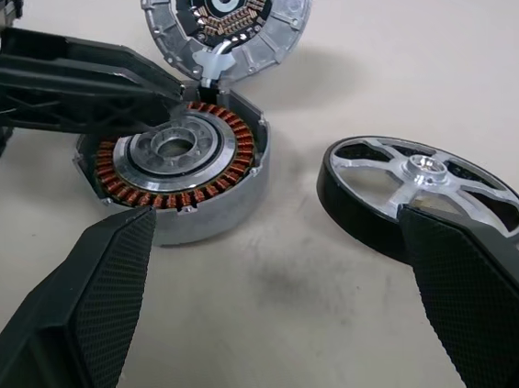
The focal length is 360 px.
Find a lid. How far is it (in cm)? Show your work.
Position in the image: (227, 17)
Opposite edges: (148, 22), (305, 22)
Span in pixels = 305 - 148 = 157 px
Actual span ≈ 8.5 cm
Depth = focal length * actual span / span in pixels = 360 * 8.5 / 157 = 19.5 cm
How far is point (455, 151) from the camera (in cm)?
19.7
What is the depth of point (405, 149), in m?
0.172
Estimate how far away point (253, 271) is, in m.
0.153
